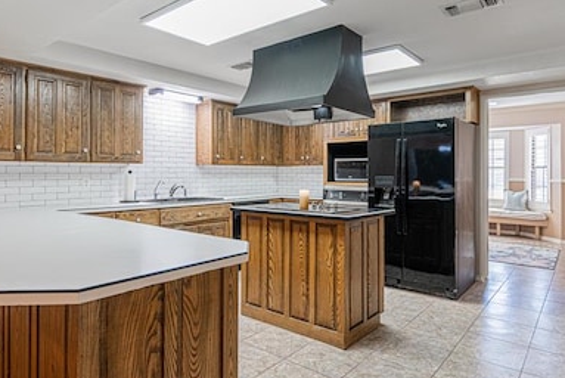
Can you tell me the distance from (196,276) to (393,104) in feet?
13.7

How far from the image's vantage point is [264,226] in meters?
3.34

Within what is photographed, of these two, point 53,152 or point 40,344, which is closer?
point 40,344

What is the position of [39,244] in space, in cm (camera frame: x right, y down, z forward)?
(-110, 25, 184)

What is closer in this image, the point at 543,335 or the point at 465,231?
the point at 543,335

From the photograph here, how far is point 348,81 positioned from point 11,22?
7.72ft

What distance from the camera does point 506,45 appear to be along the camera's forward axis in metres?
3.55

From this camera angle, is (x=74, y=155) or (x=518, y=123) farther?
(x=518, y=123)

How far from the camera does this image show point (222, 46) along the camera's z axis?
3.58 metres

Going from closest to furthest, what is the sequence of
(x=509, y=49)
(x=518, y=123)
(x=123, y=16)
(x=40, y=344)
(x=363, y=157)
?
(x=40, y=344)
(x=123, y=16)
(x=509, y=49)
(x=363, y=157)
(x=518, y=123)

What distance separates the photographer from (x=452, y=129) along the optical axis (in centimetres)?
401

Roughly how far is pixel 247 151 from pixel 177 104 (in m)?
1.12

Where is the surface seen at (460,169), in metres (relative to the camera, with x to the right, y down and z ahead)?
(1.87, -0.22, 4.15)

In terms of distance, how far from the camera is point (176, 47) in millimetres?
3674

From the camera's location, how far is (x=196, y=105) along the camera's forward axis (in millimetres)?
5264

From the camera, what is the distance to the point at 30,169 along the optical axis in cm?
376

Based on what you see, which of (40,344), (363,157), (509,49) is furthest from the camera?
(363,157)

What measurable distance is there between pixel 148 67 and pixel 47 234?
256 cm

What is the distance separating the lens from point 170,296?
1.52 meters

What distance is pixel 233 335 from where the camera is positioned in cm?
177

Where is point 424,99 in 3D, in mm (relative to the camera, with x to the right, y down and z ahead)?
(1796, -1139, 4989)

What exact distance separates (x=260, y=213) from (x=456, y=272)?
6.99 feet

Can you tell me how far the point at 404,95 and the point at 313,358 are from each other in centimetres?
338
